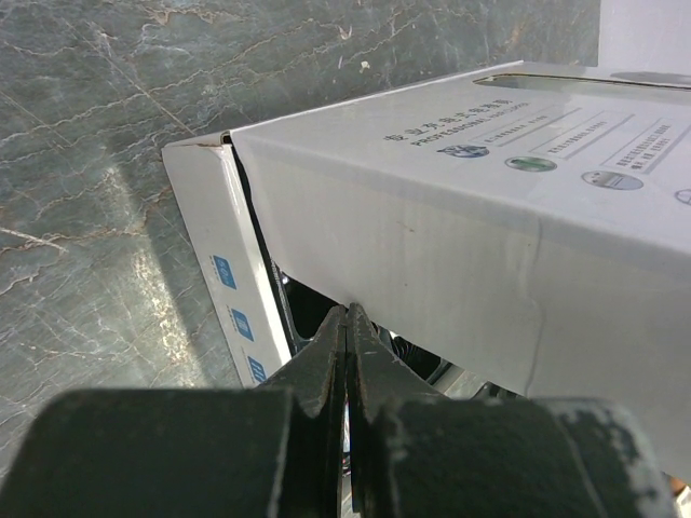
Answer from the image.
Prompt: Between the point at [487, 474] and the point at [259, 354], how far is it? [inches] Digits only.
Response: 7.4

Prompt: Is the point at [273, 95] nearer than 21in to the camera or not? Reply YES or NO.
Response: YES

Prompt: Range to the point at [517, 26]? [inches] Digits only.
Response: 16.7

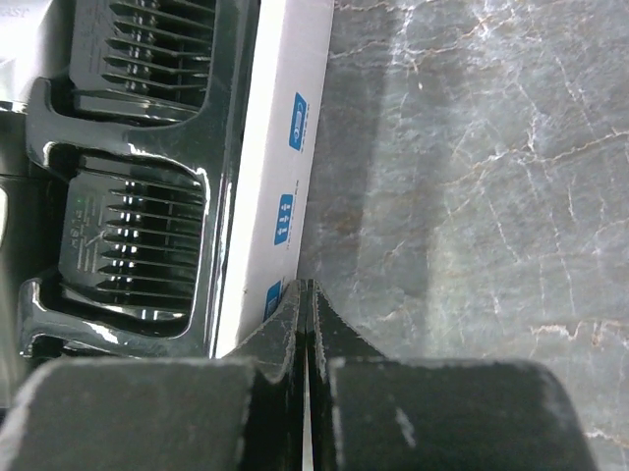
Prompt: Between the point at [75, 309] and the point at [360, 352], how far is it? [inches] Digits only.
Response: 4.0

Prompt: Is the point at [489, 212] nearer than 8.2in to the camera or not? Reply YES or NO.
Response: YES

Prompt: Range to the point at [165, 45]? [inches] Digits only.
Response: 4.8

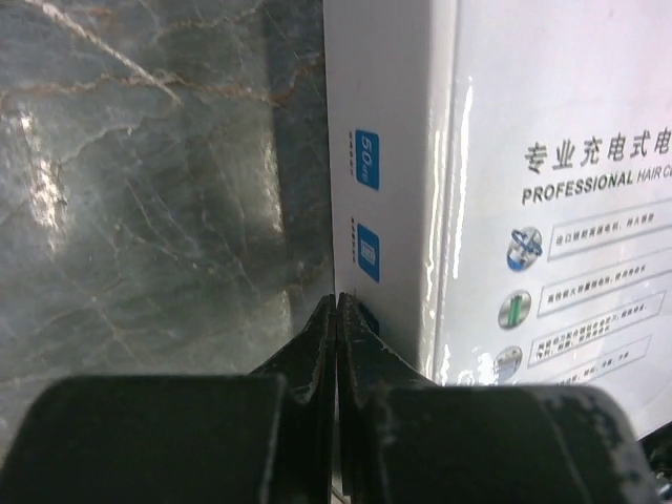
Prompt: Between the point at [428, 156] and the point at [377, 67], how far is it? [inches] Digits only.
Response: 1.2

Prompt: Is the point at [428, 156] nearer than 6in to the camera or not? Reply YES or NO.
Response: YES

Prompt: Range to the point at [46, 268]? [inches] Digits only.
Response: 4.7

